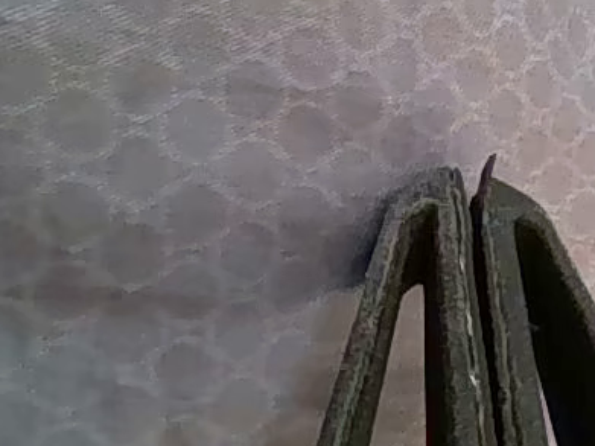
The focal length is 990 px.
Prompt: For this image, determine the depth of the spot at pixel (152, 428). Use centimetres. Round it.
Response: 12 cm

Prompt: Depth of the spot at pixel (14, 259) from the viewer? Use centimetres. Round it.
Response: 11 cm

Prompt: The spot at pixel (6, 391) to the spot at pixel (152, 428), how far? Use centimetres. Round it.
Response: 2 cm

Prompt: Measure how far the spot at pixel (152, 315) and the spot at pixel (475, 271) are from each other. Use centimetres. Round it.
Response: 4 cm

